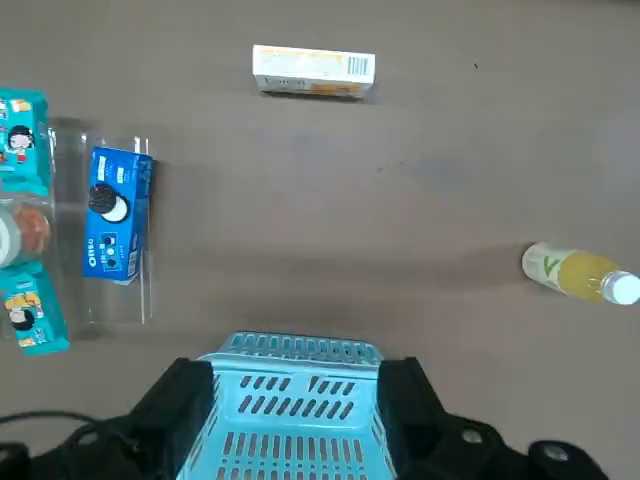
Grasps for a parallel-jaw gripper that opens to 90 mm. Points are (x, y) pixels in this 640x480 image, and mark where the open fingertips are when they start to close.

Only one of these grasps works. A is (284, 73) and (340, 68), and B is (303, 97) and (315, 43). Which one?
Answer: B

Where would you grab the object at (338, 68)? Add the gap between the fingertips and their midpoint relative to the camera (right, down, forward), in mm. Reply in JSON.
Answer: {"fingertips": [[309, 99], [315, 41]], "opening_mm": 75, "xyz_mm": [-14, -233, 519]}

